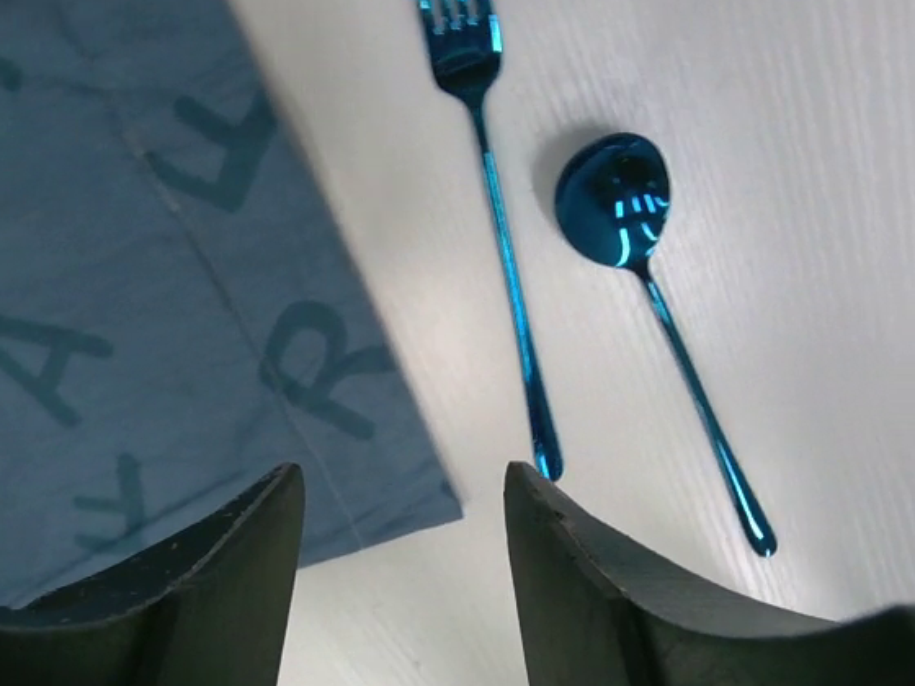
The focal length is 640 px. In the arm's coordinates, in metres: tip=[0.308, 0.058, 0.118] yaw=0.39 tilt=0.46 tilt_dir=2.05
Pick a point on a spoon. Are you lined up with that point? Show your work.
Spoon: at (611, 191)
Going straight down, the gripper lands at: (418, 322)
Offset right in the picture ≈ 0.063 m
Offset up in the picture ≈ 0.053 m
Picture right, in the arm's axes = (cos(yaw), sin(yaw)) = (cos(0.39), sin(0.39)) = (0.925, 0.380)
Picture up, in the arm's axes = (-sin(yaw), cos(yaw)) = (-0.380, 0.925)
Move = offset right × picture right + offset up × picture up = 0.063 × (0.925, 0.380) + 0.053 × (-0.380, 0.925) = (0.038, 0.073) m
Goal = tip + move = (0.308, 0.058) + (0.038, 0.073) = (0.346, 0.131) m
Length of the move = √(0.038² + 0.073²) = 0.082 m
Lined up (within 0.02 m)? 0.082 ≥ 0.02, so no
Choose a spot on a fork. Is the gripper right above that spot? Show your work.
Fork: at (459, 20)
Going straight down, the gripper lands at: (418, 322)
Offset right in the picture ≈ 0.011 m
Offset up in the picture ≈ 0.104 m
Picture right, in the arm's axes = (cos(yaw), sin(yaw)) = (cos(0.39), sin(0.39)) = (0.925, 0.380)
Picture up, in the arm's axes = (-sin(yaw), cos(yaw)) = (-0.380, 0.925)
Move = offset right × picture right + offset up × picture up = 0.011 × (0.925, 0.380) + 0.104 × (-0.380, 0.925) = (-0.029, 0.100) m
Goal = tip + move = (0.308, 0.058) + (-0.029, 0.100) = (0.279, 0.158) m
Length of the move = √((-0.029)² + 0.100²) = 0.104 m
Lined up (within 0.02 m)? 0.104 ≥ 0.02, so no
